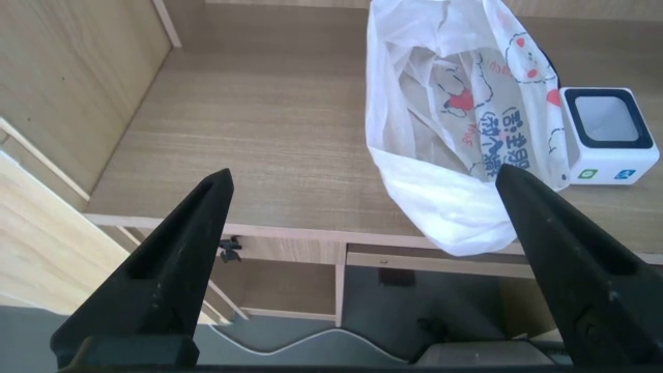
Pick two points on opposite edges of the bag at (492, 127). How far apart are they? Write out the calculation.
Real span ≈ 22.4 cm
Edge pixels: (366, 127), (563, 127)
Span in pixels = 563 − 366 = 197 px
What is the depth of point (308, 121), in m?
0.490
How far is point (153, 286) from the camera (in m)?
0.078
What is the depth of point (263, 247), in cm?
48.5
